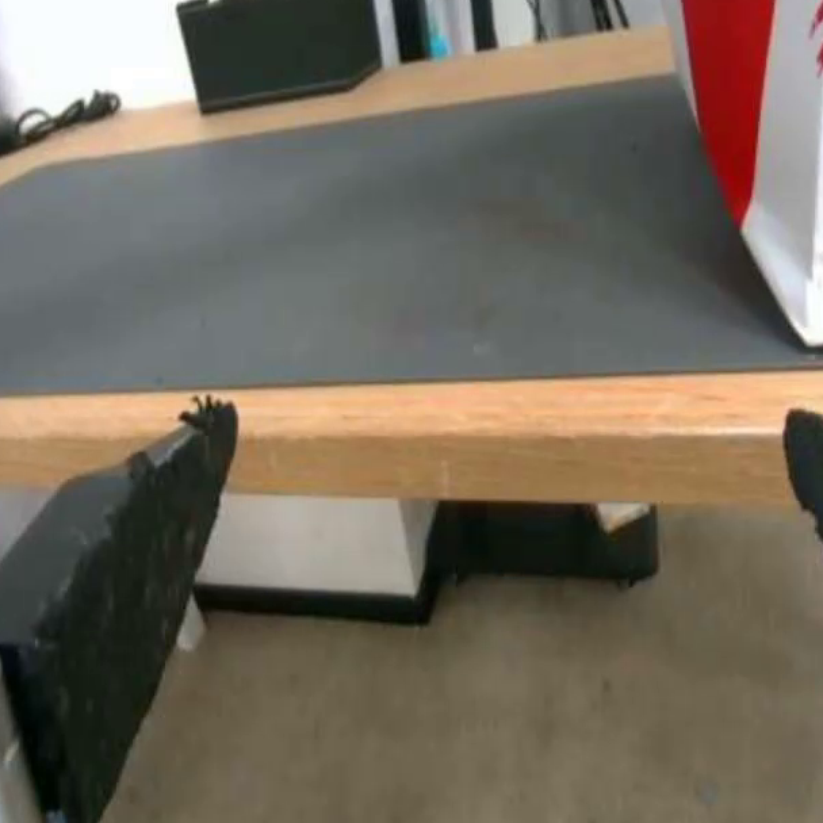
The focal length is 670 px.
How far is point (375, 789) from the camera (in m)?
1.10
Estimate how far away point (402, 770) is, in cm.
111.6
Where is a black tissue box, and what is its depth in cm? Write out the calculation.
Location: (293, 37)
Endpoints: (190, 62), (376, 20)
Span in the image = √((376 - 190)² + (62 - 20)²) = 191 px
Real span ≈ 22.0 cm
Distance = focal length × real span / span in the image = 670 × 22.0 / 191 = 77.2 cm
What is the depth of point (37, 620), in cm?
7.6
